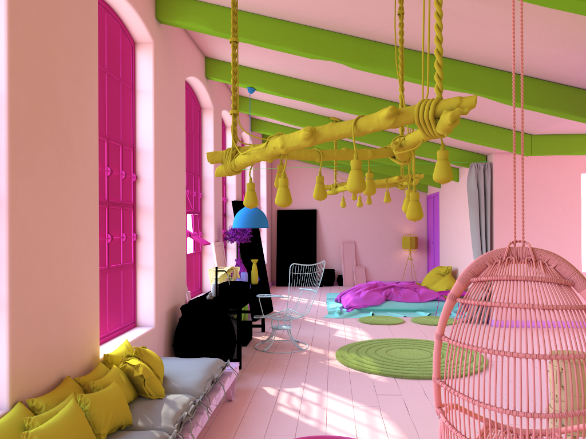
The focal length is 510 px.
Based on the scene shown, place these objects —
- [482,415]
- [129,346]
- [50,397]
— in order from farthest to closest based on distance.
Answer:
1. [482,415]
2. [129,346]
3. [50,397]

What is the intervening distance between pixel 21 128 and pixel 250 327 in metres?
5.24

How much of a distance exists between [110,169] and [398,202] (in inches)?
438

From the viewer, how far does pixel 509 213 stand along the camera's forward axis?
335 inches

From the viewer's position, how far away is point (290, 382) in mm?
5583

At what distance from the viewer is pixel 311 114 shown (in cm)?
910

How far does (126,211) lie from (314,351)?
3.32m

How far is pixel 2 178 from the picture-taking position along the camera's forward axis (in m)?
2.82

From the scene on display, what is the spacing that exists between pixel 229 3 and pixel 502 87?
2790 mm

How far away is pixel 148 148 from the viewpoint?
5.14m

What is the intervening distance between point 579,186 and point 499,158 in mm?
1379

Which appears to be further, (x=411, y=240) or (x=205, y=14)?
(x=411, y=240)

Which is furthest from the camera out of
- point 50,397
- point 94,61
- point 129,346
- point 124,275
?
point 124,275

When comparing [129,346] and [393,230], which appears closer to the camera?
[129,346]

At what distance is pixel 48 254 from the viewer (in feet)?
10.5

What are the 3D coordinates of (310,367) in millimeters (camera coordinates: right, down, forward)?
(212, 1725, 6162)

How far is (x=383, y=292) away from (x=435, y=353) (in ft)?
25.5

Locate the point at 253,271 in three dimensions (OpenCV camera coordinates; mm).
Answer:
(-608, 721, 7870)

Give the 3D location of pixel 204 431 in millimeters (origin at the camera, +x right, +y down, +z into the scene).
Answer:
(-741, 1729, 4255)

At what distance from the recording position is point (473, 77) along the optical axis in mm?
4922

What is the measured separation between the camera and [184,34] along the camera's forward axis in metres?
6.19

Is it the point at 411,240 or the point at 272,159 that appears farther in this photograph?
the point at 411,240

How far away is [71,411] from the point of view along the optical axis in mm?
2712
